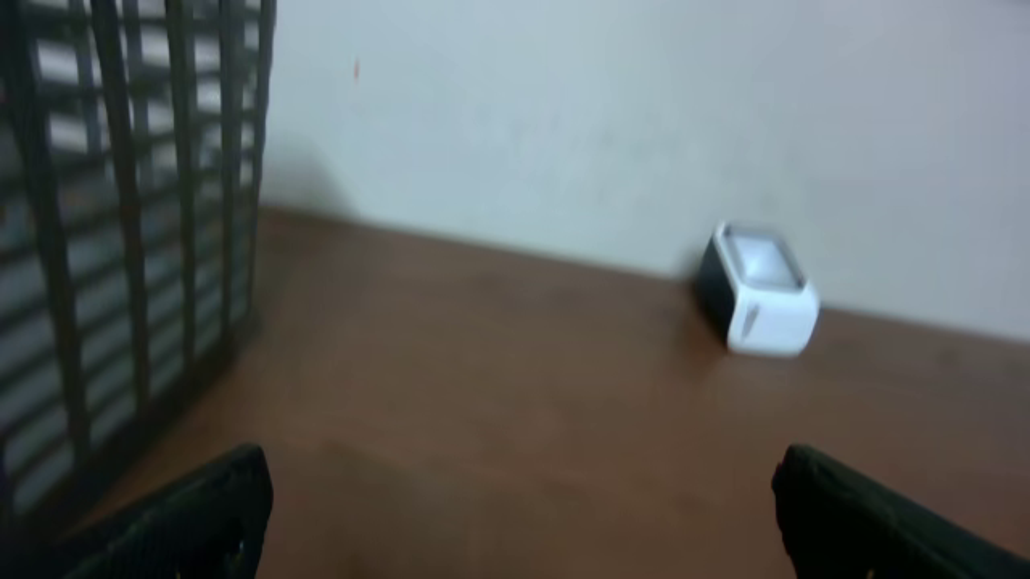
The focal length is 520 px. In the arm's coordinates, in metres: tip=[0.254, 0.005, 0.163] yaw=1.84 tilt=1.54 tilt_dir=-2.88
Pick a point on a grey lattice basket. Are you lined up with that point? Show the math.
Grey lattice basket: pixel (134, 89)
Spot straight below the gripper: below the image
Error right in the image ≈ -0.158 m
Error up in the image ≈ 0.153 m
Image right, in the arm's axes = (cos(yaw), sin(yaw)) = (cos(1.84), sin(1.84)) = (-0.266, 0.964)
Image up, in the arm's axes = (-sin(yaw), cos(yaw)) = (-0.964, -0.266)
Move = error right × image right + error up × image up = -0.158 × (-0.266, 0.964) + 0.153 × (-0.964, -0.266) = (-0.105, -0.193) m
Target = tip + move = (0.254, 0.005) + (-0.105, -0.193) = (0.149, -0.188) m
Distance to move = √((-0.105)² + (-0.193)²) = 0.220 m
Lined up (within 0.02 m)? 0.220 ≥ 0.02, so no
